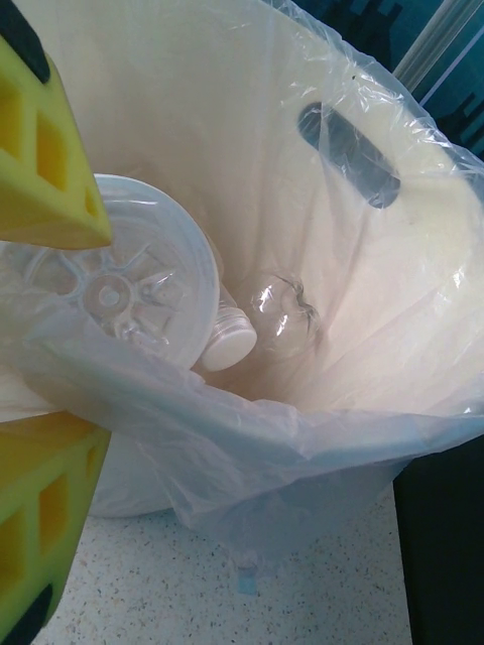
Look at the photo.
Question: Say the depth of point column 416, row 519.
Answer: Approx. 42.8cm.

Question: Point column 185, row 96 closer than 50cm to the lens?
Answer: Yes.

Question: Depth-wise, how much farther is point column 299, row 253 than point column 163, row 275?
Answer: Approx. 18.1cm.

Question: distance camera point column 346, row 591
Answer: Approx. 37.6cm.

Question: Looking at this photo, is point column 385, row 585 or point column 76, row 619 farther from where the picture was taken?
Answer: Point column 385, row 585.

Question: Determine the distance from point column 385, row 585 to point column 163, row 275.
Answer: Approx. 42.9cm.

